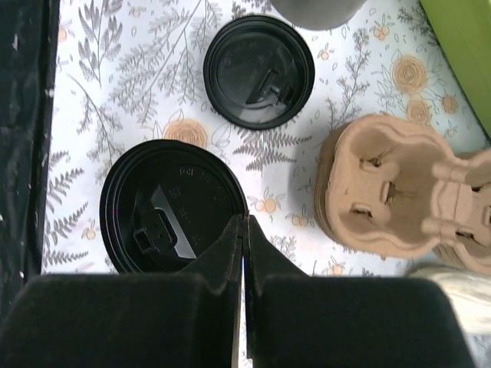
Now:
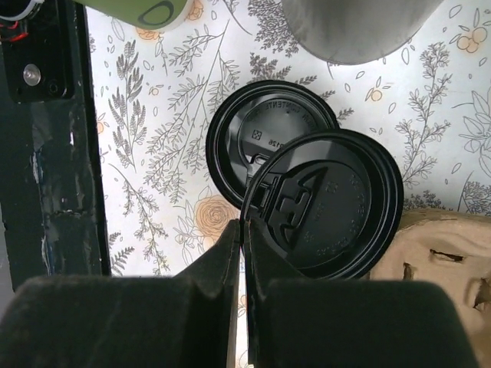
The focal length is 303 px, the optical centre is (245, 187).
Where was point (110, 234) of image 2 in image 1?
[54, 153]
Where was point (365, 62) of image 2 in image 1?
[318, 30]
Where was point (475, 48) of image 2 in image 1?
[383, 37]
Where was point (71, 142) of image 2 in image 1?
[14, 46]
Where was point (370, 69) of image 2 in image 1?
[321, 36]
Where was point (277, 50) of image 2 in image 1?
[255, 5]
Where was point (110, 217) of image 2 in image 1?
[57, 133]
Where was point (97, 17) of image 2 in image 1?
out of view
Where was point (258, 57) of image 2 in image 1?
[239, 6]
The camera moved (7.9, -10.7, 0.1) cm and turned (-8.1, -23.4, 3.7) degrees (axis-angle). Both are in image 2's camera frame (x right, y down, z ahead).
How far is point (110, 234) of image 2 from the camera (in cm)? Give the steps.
In image 1: (54, 153)
Lens distortion: small
Corrected for the turn = (54, 153) rotated by (8.1, 23.4, -3.7) degrees = (193, 124)
Parallax in y = 124 - 234 = -110 px
Pixels from centre = 124 - 187 = -63 px
Depth = (focal length * move down - pixels from centre * move ahead) / parallax = (303 * (-10.7) - (-63) * 0.1) / (-110) = (-3242.1 - (-6.3)) / (-110) = -3235.8 / (-110) = 29.4 cm
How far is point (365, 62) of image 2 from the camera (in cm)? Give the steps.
In image 1: (318, 30)
Lens distortion: small
Corrected for the turn = (318, 30) rotated by (8.1, 23.4, -3.7) degrees = (474, -85)
Parallax in y = -85 - 62 = -147 px
Pixels from centre = -85 - 187 = -272 px
Depth = (focal length * move down - pixels from centre * move ahead) / parallax = (303 * (-10.7) - (-272) * 0.1) / (-147) = (-3242.1 - (-27.2)) / (-147) = -3214.9 / (-147) = 21.9 cm
